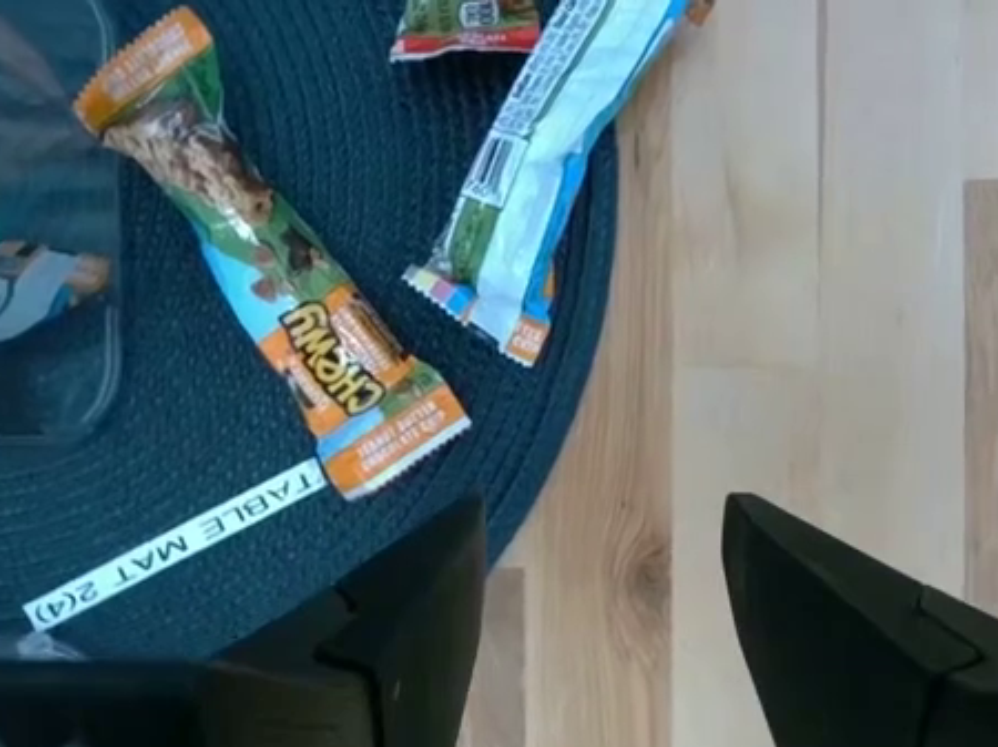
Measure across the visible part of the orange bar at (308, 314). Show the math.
Real size ≈ 13.5 cm
Opposite edges: (125, 47), (411, 464)
Size in the image = √((411 − 125)² + (464 − 47)²) = 506 px
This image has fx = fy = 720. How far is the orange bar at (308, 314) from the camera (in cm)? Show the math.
Depth = focal length × real size / size in the image = 720 × 13.5 / 506 = 19.2 cm
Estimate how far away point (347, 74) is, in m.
0.211
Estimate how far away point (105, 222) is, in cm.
20.8
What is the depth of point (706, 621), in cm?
21.3
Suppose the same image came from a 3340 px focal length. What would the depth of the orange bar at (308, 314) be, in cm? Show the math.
Depth = focal length × real size / size in the image = 3340 × 13.5 / 506 = 89.1 cm
